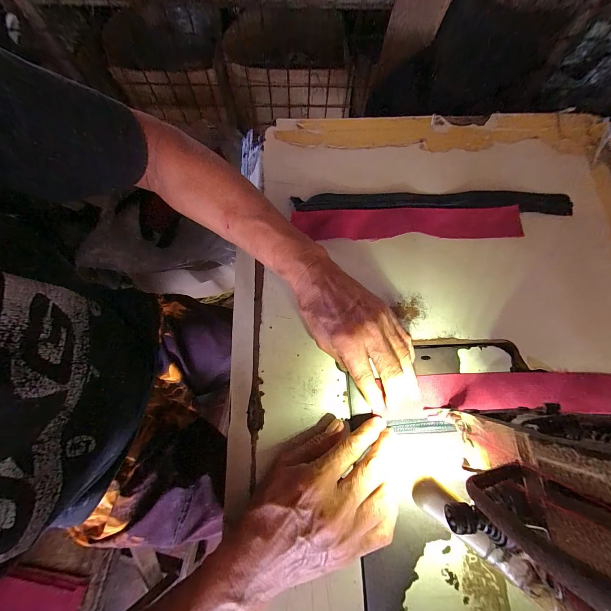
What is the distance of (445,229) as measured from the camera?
0.32 metres

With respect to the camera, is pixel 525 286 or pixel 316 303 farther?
pixel 525 286

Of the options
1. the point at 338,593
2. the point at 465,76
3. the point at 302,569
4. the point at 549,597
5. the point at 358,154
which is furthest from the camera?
the point at 465,76

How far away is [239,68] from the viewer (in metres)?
0.74

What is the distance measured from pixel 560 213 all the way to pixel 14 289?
22.22 inches

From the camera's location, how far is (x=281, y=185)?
1.095 ft

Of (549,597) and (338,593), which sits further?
(338,593)

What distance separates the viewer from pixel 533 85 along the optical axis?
2.732 feet

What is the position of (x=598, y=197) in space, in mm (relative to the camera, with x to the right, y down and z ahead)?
(374, -138, 339)

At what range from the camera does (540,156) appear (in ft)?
1.16

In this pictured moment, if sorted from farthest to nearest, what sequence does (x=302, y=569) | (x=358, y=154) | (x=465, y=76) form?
(x=465, y=76) > (x=358, y=154) > (x=302, y=569)

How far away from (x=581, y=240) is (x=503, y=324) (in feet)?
0.51

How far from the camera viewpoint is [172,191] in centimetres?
27.9

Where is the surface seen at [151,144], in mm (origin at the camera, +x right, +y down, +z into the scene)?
(-152, -159, 263)

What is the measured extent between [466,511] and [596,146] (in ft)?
1.65

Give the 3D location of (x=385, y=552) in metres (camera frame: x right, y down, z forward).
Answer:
(0.070, 0.216, 0.233)

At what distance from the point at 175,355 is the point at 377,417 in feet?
1.05

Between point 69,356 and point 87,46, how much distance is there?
2.927 feet

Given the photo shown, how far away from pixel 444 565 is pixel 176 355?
40.1 cm

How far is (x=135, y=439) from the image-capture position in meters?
0.39

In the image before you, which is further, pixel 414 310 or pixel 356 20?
pixel 356 20

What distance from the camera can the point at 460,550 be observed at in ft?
0.76

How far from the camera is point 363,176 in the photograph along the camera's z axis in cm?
34.1
